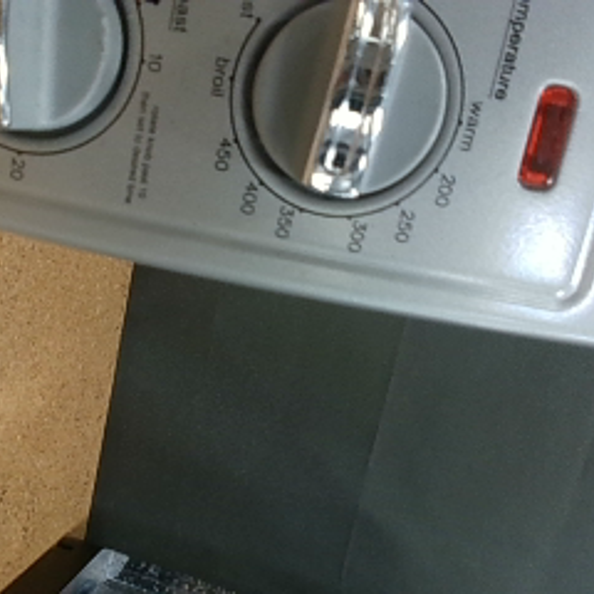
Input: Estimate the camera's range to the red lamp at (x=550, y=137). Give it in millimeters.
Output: ~144mm
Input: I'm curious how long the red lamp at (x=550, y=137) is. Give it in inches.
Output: ~0.8in
